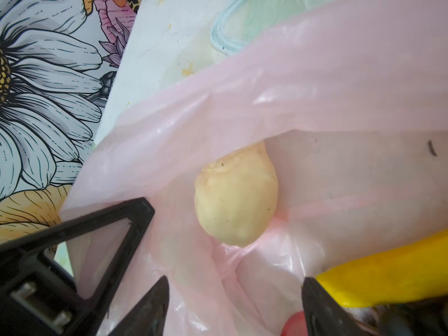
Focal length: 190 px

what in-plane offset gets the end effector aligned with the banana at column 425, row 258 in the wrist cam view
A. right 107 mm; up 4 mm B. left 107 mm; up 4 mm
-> A.
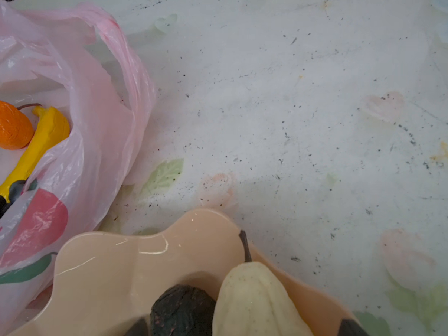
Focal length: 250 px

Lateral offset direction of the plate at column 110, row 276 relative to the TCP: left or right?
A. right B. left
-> B.
